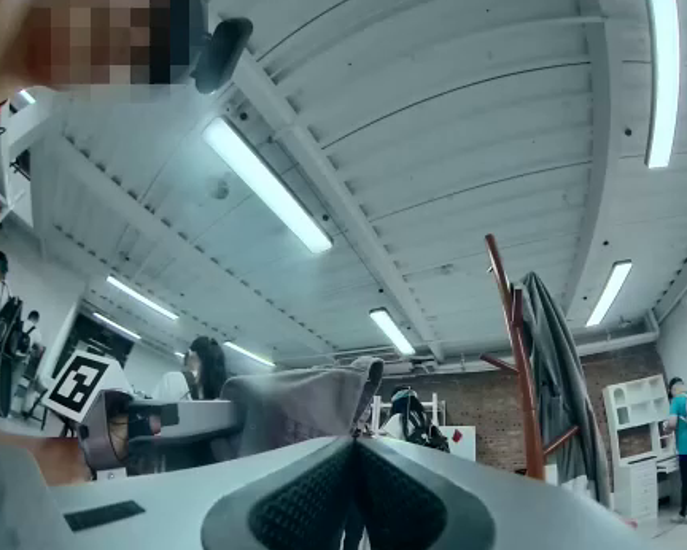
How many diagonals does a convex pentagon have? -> A convex pentagon has five diagonals.
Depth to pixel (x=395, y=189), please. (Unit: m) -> 1.84
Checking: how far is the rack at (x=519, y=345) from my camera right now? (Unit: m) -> 0.43
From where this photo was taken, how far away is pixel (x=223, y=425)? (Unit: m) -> 0.17
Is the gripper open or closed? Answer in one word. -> Closed
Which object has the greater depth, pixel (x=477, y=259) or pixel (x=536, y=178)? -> pixel (x=477, y=259)
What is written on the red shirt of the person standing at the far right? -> The shirt is blue, not red.
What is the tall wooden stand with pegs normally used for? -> Hanging coats and clothes
